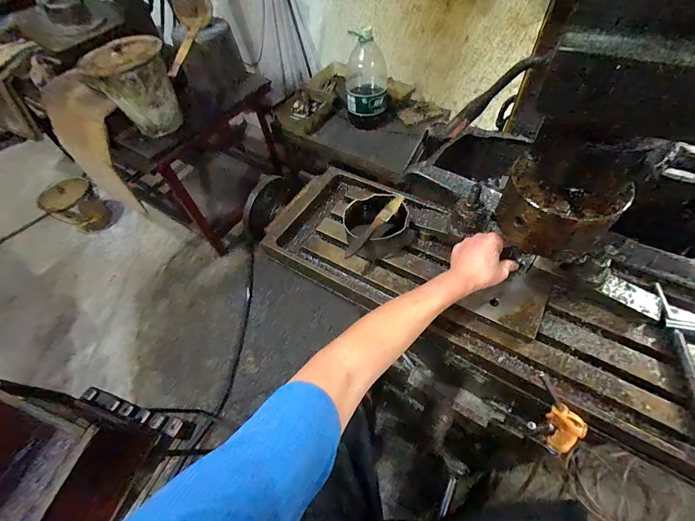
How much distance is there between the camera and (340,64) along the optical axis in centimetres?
179.0

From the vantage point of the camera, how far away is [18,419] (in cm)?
53.5

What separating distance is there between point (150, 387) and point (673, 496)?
1.856 m

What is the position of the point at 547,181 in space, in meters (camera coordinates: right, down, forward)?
(0.225, -0.089, 0.367)

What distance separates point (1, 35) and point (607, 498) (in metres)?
2.667

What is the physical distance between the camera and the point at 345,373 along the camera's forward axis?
327 millimetres

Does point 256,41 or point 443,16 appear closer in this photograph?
point 443,16

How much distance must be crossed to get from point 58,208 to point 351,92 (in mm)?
1587

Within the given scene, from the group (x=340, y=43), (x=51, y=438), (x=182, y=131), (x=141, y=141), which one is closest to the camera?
(x=51, y=438)

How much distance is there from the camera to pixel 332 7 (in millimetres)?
1624

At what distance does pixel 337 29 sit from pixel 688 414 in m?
1.941

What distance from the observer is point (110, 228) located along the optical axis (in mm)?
1921

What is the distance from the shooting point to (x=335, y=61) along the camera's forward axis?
71.07 inches

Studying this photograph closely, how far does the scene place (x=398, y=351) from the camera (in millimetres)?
384

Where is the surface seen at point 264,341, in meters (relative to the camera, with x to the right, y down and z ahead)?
(-0.359, 0.354, 1.418)

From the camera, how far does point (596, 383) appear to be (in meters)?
0.425

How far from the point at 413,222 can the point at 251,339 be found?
108.3 centimetres

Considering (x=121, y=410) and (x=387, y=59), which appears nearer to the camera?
(x=121, y=410)

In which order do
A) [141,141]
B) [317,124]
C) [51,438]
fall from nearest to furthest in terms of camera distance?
[51,438]
[141,141]
[317,124]

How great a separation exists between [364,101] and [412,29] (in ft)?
1.412

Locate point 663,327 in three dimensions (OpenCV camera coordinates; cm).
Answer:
(43.3, 9.2, 44.8)

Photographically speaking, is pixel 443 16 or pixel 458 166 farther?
pixel 443 16

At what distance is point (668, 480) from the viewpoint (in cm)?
100.4
